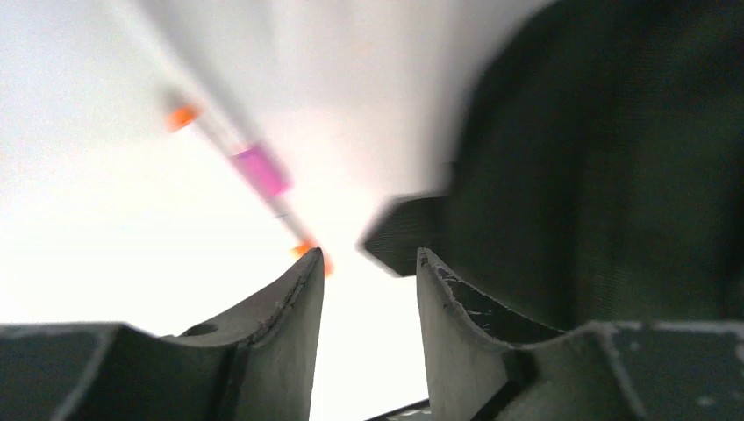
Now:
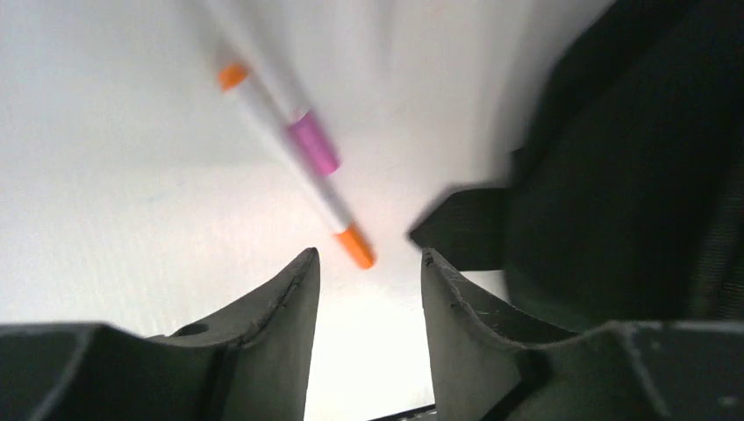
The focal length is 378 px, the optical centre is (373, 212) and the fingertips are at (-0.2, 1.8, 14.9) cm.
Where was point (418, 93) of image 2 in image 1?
[355, 118]
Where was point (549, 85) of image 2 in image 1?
[475, 97]
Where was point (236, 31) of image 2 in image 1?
[186, 80]
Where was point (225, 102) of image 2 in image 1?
[181, 138]
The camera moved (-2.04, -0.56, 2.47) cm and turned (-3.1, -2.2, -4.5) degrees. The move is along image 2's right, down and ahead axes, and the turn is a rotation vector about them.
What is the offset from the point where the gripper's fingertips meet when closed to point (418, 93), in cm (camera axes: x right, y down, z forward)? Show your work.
In image 1: (355, 118)
Lens distortion: small
Corrected for the turn = (355, 118) rotated by (3.1, 2.2, 4.5) degrees = (378, 95)
Disparity in x = 378 - 418 = -40 px
Pixels from centre = 378 - 373 = 5 px
Depth = (focal length · move right - pixels from centre · move ahead) / disparity = (378 · (-2.04) - 5 · 2.47) / (-40) = (-771.12 - 12.35) / (-40) = -783.47 / (-40) = 19.6 cm
Right of the camera = (x - centre x) · depth / focal length = (418 - 373) · 19.6 / 378 = 2.3 cm
Down from the camera = (y - centre y) · depth / focal length = (93 - 212) · 19.6 / 378 = -6.2 cm
From the fingertips = (right, down, depth) - fingertips = (2.3, -6.2, 19.6) - (-0.2, 1.8, 14.9) = (2.5, -8.0, 4.7) cm
Between the fingers? no
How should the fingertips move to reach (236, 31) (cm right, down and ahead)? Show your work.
In image 1: (186, 80)
Lens distortion: small
Corrected for the turn = (186, 80) rotated by (3.1, 2.2, 4.5) degrees = (212, 45)
Disparity in x = 212 - 236 = -24 px
Pixels from centre = 212 - 373 = -161 px
Depth = (focal length · move right - pixels from centre · move ahead) / disparity = (378 · (-2.04) - (-161) · 2.47) / (-24) = (-771.12 - (-397.67)) / (-24) = -373.45 / (-24) = 15.6 cm
Right of the camera = (x - centre x) · depth / focal length = (236 - 373) · 15.6 / 378 = -5.7 cm
Down from the camera = (y - centre y) · depth / focal length = (31 - 212) · 15.6 / 378 = -7.5 cm
From the fingertips = (right, down, depth) - fingertips = (-5.7, -7.5, 15.6) - (-0.2, 1.8, 14.9) = (-5.5, -9.3, 0.7) cm
Between the fingers? no
